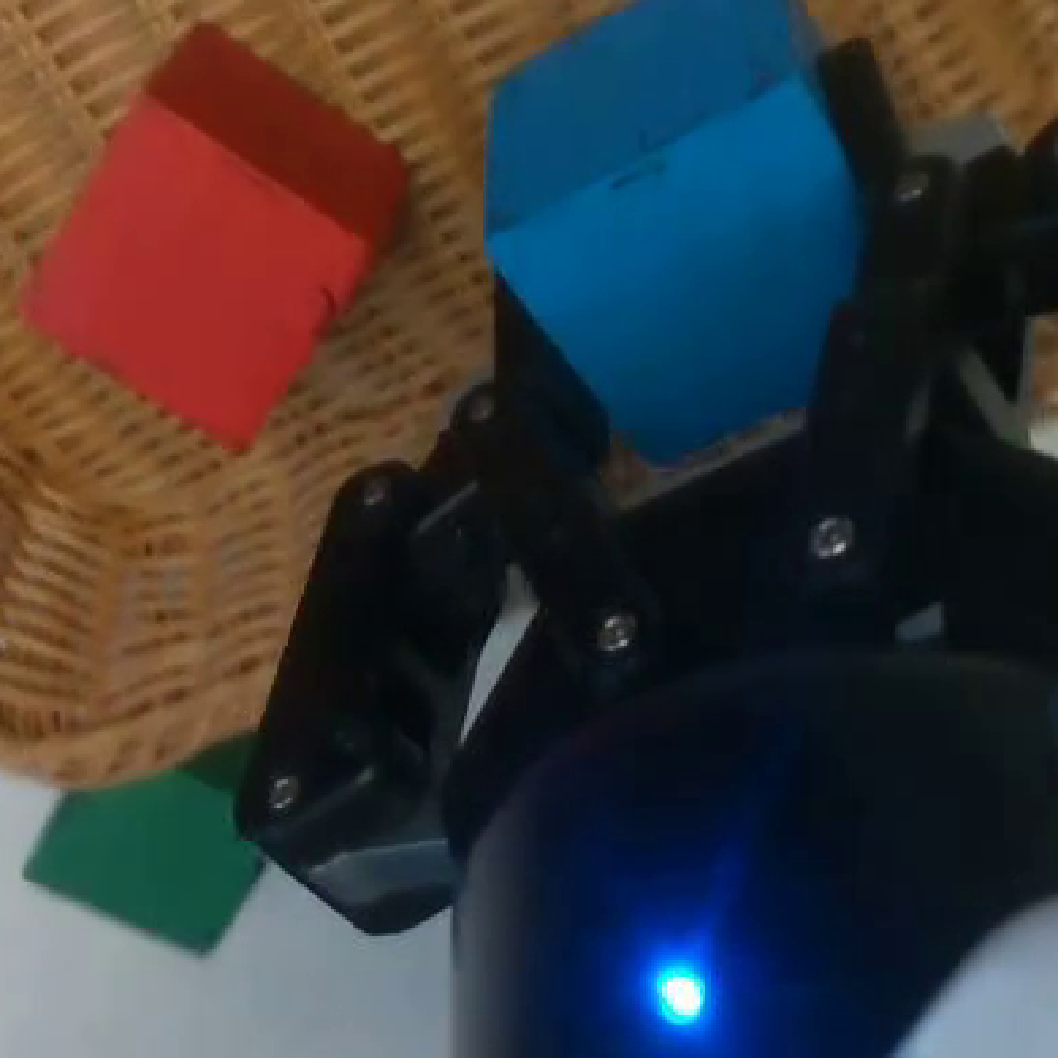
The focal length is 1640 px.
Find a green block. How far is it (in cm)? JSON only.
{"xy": [147, 853], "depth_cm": 37.6}
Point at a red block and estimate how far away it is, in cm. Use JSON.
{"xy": [231, 218], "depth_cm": 27.9}
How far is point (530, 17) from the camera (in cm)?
31.4
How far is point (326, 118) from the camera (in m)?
0.316
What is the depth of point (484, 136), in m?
0.325
